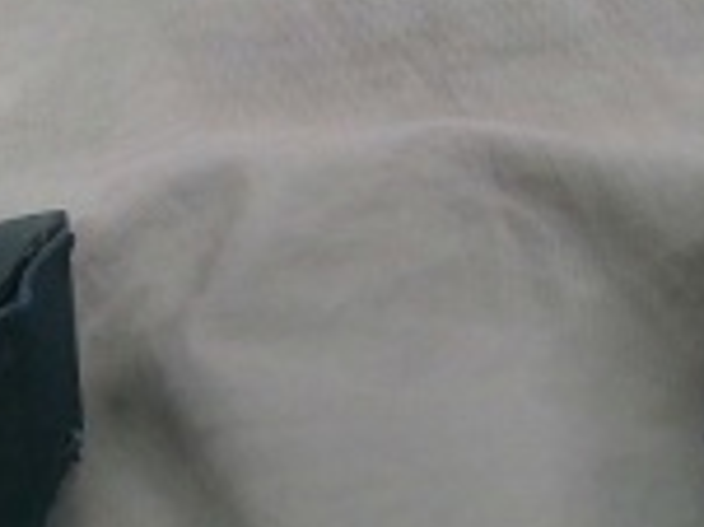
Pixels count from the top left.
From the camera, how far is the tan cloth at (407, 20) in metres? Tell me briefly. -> Looks like 0.140 m.
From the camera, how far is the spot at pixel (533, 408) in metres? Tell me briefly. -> Looks like 0.112 m.
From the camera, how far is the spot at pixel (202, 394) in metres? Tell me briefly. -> Looks like 0.108 m.
